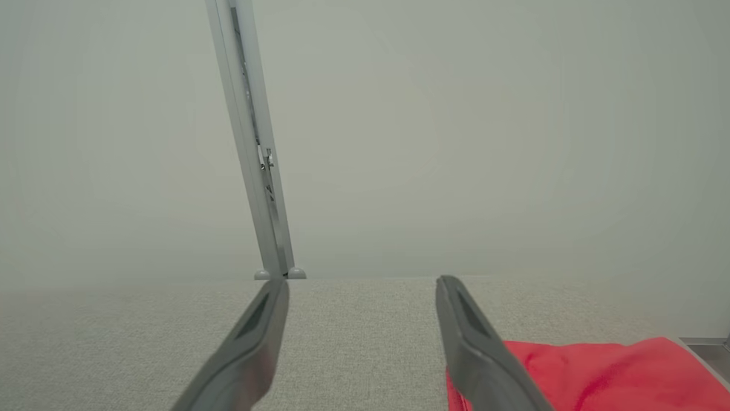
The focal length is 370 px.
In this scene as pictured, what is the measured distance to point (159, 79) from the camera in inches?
27.25

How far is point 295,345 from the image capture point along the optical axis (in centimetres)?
34.2

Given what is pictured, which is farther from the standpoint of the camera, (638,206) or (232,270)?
(232,270)

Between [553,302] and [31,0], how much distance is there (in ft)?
3.203

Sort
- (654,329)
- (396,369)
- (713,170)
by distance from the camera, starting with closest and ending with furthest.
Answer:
(396,369) → (654,329) → (713,170)

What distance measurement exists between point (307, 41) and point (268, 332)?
66.4cm

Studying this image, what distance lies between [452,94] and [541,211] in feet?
0.908

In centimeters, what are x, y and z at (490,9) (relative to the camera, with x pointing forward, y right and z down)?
(62.3, 19.7, -30.8)

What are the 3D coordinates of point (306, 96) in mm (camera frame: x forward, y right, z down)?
(692, -107, -195)

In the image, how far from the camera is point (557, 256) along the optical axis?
2.395 feet

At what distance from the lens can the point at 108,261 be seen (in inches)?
32.52

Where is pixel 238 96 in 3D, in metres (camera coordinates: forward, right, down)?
(0.698, -0.233, -0.197)

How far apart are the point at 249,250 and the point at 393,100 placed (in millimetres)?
426

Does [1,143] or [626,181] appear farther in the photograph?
[1,143]

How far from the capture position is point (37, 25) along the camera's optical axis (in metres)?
0.677

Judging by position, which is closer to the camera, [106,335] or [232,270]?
[106,335]

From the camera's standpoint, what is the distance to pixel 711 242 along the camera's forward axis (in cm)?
68.0

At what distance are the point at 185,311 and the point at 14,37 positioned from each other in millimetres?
674

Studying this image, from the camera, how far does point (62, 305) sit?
465 mm

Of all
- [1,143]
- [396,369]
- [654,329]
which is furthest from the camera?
[1,143]

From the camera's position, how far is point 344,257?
0.787 metres

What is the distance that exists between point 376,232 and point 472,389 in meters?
0.685

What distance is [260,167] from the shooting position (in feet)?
2.444
